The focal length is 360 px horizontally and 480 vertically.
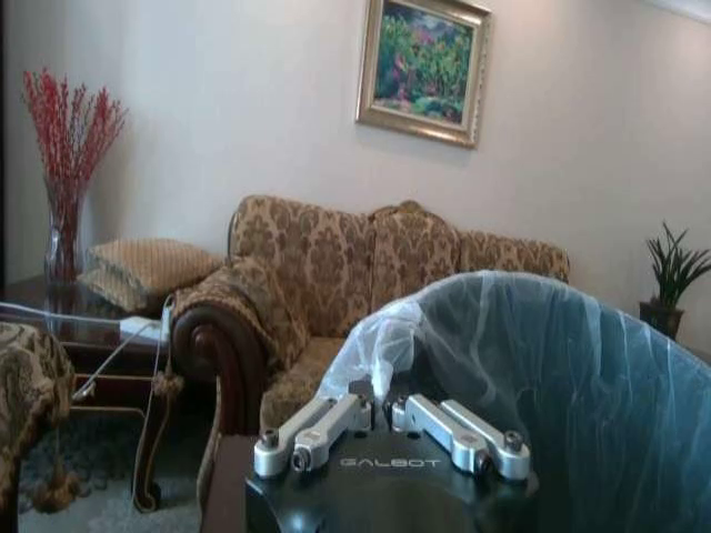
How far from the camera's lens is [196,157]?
204.4cm

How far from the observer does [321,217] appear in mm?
1968

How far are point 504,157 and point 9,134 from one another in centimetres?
285.3

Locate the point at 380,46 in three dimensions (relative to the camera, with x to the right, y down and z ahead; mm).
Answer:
(118, -1016, 2205)

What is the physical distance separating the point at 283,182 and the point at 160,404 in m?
1.187

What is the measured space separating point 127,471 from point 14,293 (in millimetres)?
761

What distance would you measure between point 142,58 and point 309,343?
1.474 metres

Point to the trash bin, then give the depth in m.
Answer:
(556, 378), 0.285 m

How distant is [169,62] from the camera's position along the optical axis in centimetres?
197.4

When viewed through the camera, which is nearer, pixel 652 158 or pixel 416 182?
pixel 416 182

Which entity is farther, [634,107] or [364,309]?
[634,107]

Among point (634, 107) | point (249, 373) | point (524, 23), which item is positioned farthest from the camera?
point (634, 107)

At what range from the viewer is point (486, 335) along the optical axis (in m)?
0.280

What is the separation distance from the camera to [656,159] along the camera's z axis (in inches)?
109.22

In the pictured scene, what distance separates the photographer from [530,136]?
2.505 metres

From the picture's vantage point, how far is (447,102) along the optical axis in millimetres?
2340

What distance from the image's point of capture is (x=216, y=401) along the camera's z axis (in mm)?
1355

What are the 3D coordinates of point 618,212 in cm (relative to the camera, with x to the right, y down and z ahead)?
(195.1, -31.4, 273.0)
